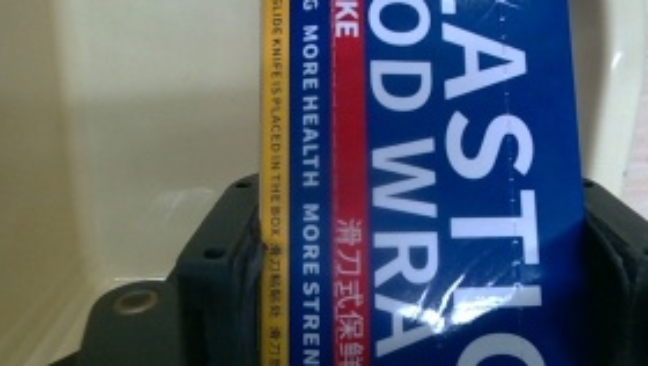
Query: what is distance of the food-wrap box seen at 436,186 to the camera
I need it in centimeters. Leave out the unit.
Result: 8.0
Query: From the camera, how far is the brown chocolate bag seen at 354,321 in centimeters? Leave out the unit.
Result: No brown chocolate bag visible
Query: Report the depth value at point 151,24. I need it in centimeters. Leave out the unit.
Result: 22.2
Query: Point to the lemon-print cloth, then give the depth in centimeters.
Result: Lemon-print cloth not visible
